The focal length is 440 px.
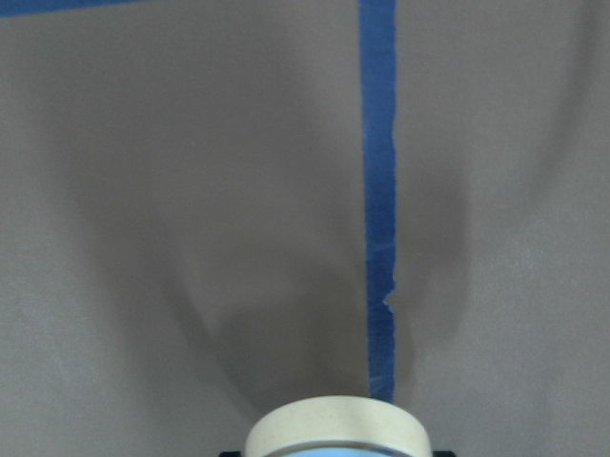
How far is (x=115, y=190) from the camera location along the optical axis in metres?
0.152

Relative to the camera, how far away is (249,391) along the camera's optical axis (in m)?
0.182

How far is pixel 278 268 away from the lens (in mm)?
158

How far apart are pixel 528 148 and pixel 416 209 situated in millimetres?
37

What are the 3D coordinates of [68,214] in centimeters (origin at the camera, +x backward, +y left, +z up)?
(-15.7, 8.4, 0.6)

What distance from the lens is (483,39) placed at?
0.398 feet

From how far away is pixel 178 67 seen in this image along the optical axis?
0.436ft

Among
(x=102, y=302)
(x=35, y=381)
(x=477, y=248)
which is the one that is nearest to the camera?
(x=477, y=248)

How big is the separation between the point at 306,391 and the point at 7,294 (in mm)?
125

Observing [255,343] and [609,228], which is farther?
[255,343]

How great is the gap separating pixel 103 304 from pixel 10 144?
6.6 cm

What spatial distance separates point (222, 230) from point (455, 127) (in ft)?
0.271

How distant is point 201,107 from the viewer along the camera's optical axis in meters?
0.137

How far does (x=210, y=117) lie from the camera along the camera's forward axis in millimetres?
138

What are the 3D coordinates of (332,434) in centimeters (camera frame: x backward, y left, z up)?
(-11.7, -0.7, -5.4)

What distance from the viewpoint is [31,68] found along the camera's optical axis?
0.138m

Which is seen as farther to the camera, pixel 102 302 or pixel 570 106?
pixel 102 302

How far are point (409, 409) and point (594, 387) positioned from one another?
6.8 centimetres

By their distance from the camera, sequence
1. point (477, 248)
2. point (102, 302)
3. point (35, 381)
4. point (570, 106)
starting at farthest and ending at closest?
point (35, 381) > point (102, 302) > point (477, 248) > point (570, 106)

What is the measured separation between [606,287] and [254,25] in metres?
0.140

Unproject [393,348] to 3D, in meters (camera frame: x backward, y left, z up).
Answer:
(-0.166, -0.033, -0.044)

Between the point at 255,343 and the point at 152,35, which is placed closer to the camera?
the point at 152,35

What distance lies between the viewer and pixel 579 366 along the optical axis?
0.525ft
